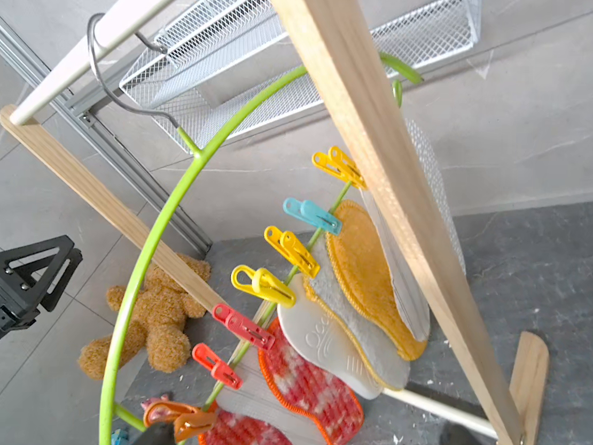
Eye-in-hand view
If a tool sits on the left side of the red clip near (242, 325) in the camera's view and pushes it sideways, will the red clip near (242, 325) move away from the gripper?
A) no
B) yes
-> A
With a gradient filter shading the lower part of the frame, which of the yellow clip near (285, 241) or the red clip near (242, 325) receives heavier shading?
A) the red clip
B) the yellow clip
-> A
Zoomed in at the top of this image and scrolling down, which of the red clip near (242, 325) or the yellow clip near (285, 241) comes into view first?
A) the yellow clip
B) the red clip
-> A
